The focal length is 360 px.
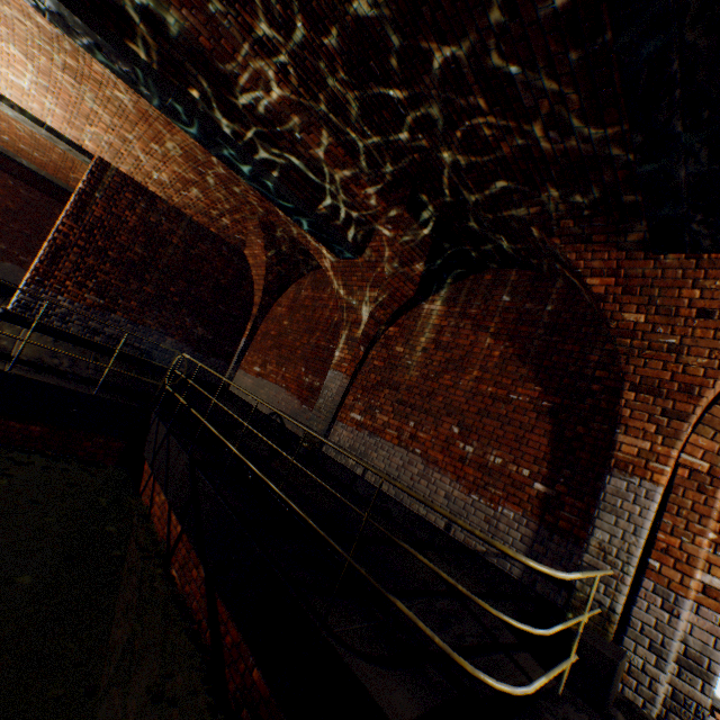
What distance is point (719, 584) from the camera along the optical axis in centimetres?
321

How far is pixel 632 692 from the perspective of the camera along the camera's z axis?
126 inches

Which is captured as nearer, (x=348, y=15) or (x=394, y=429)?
(x=348, y=15)

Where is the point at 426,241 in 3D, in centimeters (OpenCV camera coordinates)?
(108, -192, 583)

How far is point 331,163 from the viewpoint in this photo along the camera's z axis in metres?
4.95

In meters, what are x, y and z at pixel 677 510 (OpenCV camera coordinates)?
(3.05, 1.44, 3.45)

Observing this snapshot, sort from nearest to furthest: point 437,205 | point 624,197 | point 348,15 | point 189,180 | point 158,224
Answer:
point 348,15
point 624,197
point 437,205
point 189,180
point 158,224

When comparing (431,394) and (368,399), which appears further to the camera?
(368,399)

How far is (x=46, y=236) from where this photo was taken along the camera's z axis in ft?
48.7

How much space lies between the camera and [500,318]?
5.59m

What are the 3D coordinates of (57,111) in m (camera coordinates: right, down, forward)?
(-5.78, -4.75, 6.89)

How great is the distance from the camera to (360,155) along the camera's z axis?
466 centimetres

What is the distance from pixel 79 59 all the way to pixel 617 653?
961 cm

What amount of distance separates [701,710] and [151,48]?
8.34 meters

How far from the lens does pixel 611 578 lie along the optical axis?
3.51 m

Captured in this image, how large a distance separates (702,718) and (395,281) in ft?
20.2

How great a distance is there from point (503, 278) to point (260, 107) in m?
4.21

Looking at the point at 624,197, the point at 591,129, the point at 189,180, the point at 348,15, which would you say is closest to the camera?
the point at 591,129

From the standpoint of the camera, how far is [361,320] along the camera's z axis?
7.15 metres

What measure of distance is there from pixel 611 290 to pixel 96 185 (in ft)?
32.4

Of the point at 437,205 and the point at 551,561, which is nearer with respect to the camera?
the point at 551,561

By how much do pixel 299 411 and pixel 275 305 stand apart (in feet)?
13.1

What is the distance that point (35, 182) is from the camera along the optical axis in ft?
45.5
